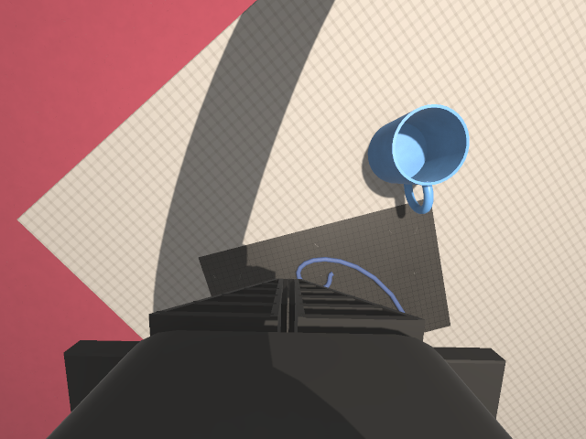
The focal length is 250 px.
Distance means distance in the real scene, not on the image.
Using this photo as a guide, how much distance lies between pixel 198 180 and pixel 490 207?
0.402m

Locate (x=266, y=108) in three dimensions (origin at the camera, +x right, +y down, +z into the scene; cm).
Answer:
(-3.3, -14.1, 31.5)

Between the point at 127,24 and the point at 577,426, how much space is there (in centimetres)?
185.8

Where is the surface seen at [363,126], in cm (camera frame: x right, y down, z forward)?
(9.1, -12.1, 32.2)

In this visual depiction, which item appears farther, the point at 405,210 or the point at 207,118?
the point at 405,210

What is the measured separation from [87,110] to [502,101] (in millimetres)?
1538

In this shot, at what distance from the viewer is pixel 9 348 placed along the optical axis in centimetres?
135.6

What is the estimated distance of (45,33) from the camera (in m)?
1.106

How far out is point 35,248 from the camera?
126.7 centimetres

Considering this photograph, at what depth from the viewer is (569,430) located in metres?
0.417

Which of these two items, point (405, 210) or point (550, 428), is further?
point (550, 428)

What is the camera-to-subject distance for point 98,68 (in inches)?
44.76

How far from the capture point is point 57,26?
3.619ft

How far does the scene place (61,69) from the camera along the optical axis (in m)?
1.133

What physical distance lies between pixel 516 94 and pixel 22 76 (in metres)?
1.793

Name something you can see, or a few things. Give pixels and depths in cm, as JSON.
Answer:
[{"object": "mug", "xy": [420, 151], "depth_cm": 32.6}]

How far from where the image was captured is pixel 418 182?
0.261m
